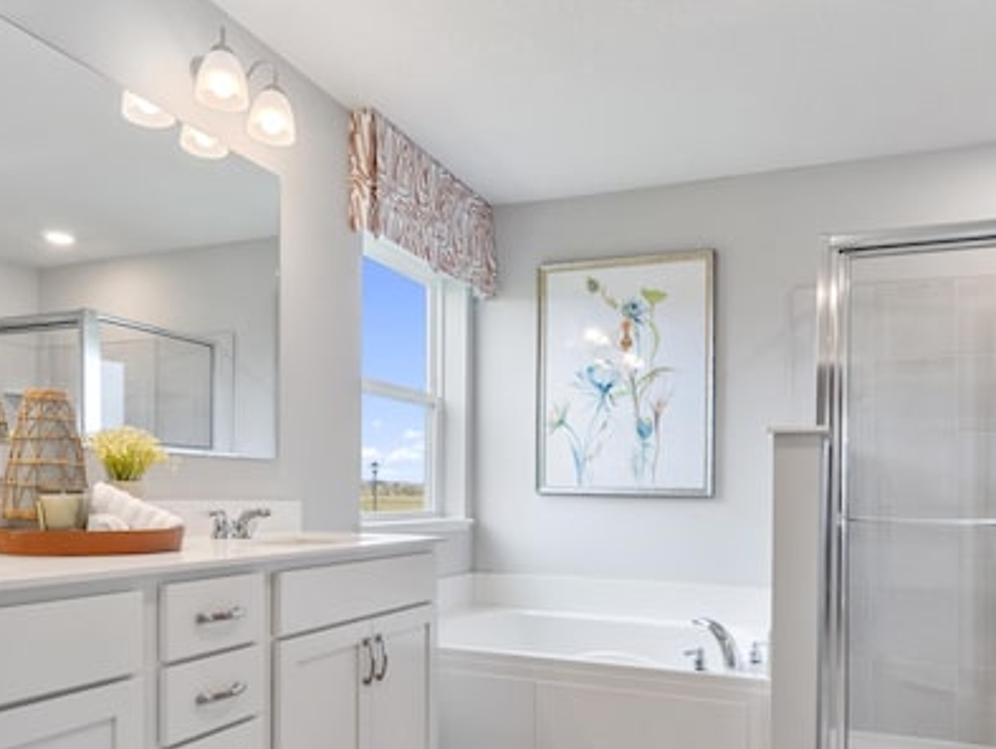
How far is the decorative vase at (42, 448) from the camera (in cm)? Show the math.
Edges: (37, 387), (36, 522)
True span ≈ 28.8 cm
Span in pixels = √((37 - 36)² + (522 - 387)²) = 135 px
Focal length ≈ 780 px
Distance from the camera = focal length × true span / span in pixels = 780 × 28.8 / 135 = 166.4 cm
